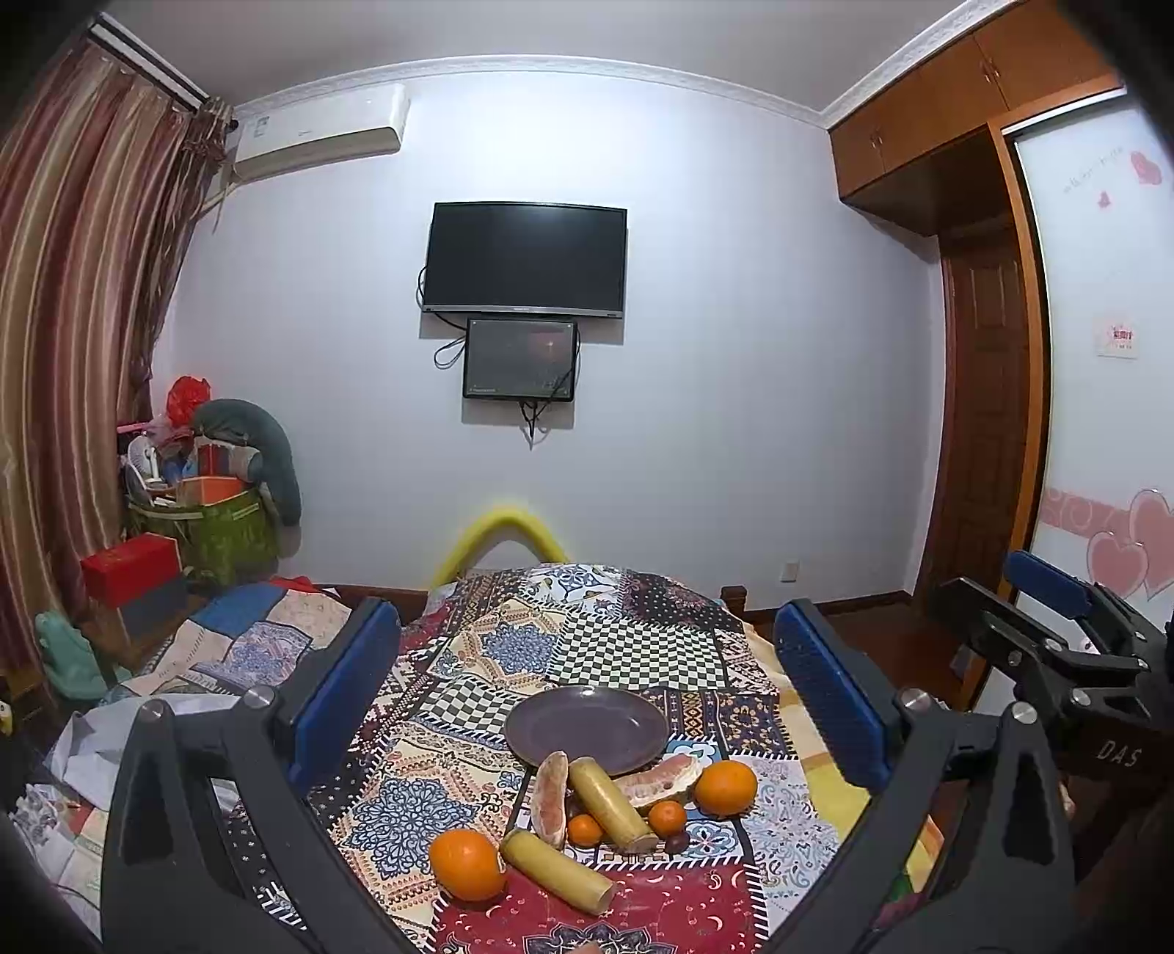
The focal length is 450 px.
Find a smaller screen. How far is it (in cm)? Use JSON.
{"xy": [519, 359], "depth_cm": 153.3}
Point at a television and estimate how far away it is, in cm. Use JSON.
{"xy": [524, 261], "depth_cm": 147.9}
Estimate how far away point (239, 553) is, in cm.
125.8
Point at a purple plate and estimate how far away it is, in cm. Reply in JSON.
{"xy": [588, 726], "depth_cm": 49.7}
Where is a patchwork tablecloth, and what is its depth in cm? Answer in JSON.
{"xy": [638, 646], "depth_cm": 71.6}
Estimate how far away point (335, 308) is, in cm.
148.3
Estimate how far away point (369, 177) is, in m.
1.40
